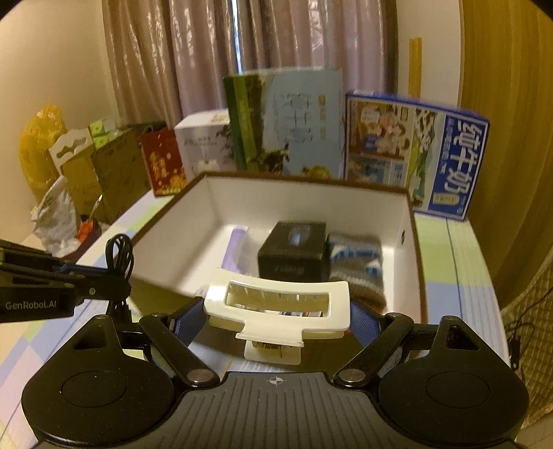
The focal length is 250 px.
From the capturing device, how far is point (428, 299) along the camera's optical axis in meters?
0.325

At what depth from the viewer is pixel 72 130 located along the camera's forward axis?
1.043 metres

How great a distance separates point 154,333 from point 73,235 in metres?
1.212

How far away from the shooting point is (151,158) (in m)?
0.546

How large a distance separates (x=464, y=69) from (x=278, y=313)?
0.576m

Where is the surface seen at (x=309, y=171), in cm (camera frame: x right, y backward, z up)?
(6.2, -47.7, 12.7)

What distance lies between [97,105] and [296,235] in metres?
1.981

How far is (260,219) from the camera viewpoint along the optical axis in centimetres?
46.1

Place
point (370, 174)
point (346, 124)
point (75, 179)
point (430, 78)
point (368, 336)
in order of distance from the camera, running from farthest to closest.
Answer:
point (75, 179)
point (430, 78)
point (370, 174)
point (346, 124)
point (368, 336)

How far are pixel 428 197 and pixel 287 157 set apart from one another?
296 mm

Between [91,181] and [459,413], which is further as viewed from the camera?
[91,181]

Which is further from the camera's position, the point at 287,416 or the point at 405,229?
the point at 405,229

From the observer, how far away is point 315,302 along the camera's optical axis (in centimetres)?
13.7

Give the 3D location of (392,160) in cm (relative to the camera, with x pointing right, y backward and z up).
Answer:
(22.1, -44.1, 15.0)

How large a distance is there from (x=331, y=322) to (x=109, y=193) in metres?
1.261

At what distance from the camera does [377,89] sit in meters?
1.074

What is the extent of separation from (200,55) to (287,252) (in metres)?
1.431

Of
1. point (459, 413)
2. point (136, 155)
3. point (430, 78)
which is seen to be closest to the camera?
point (459, 413)

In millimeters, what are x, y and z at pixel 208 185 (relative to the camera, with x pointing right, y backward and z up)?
(-122, -450, 97)

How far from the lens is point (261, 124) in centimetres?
43.4

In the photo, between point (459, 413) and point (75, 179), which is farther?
point (75, 179)

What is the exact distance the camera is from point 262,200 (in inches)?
17.07

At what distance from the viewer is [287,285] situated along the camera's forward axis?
140mm
